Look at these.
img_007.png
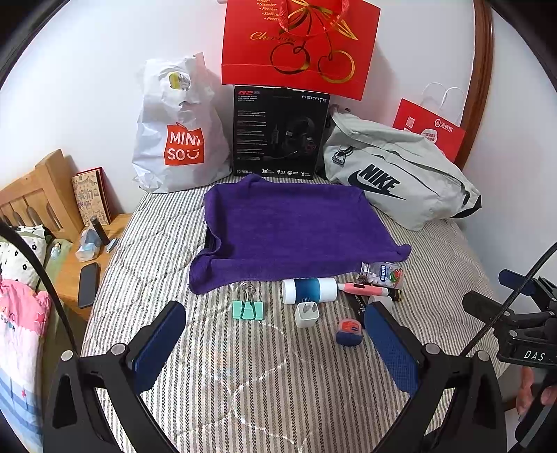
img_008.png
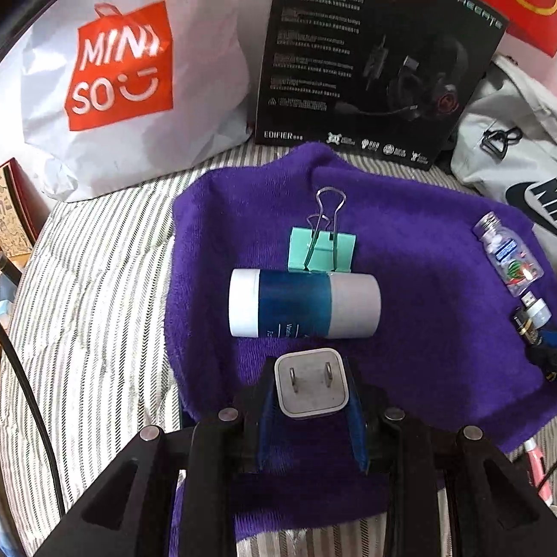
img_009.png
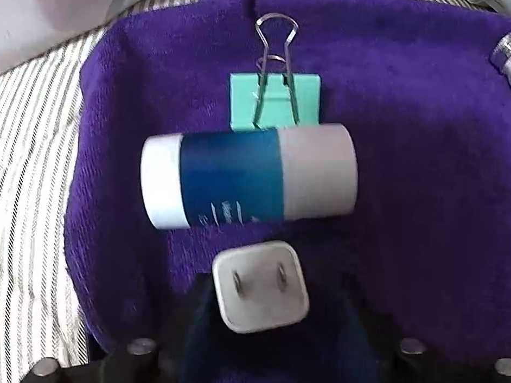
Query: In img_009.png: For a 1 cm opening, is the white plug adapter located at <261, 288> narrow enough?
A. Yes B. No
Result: B. No
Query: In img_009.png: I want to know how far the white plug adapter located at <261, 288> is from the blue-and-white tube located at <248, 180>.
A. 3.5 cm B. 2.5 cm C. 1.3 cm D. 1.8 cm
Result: A. 3.5 cm
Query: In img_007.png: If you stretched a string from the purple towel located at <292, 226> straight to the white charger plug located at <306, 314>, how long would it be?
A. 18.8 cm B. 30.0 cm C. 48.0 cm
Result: A. 18.8 cm
